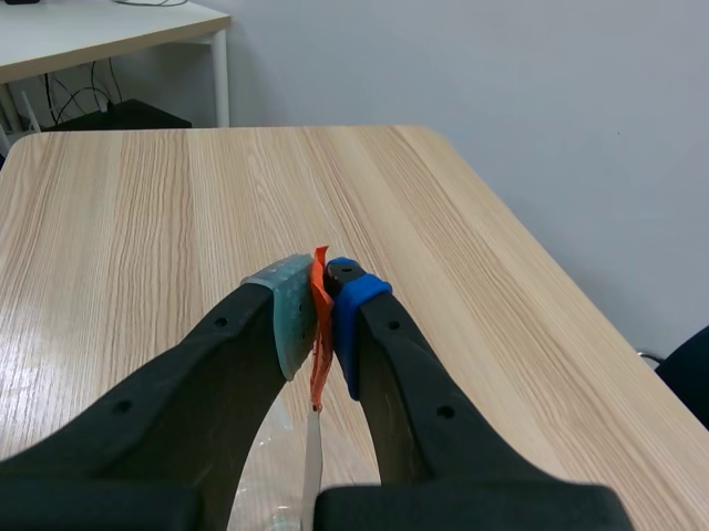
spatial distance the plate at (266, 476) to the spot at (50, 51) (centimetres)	80.3
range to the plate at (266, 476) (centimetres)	29.1
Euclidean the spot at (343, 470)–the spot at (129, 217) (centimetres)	34.2
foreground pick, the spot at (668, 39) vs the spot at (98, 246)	spot at (98, 246)
